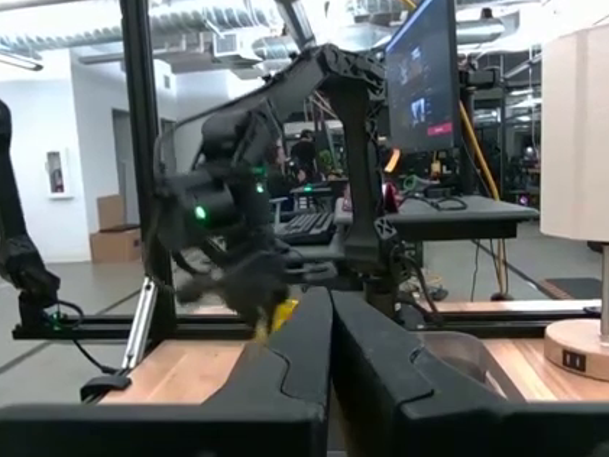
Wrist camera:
depth from camera for pixel column 514, row 216
In centimeters, please. -> 106.4
is pixel column 368, row 80 nearer to camera compared to pixel column 175, row 327
True or false? -> True
How far away from the viewer does pixel column 346, row 340 sit, in centimeters? -> 8.4
Checking: how far is pixel column 49, row 97 from pixel column 368, row 80, in centimeters? -> 555.9
How far do you reckon pixel column 514, row 216 is from pixel column 386, row 369, in centimeters? -> 109.7
please estimate depth for pixel column 386, row 369
In centimeters, please. -> 6.8
Please tell me the depth of pixel column 49, row 97 as seen from the camera. In centimeters, please. -> 517.6
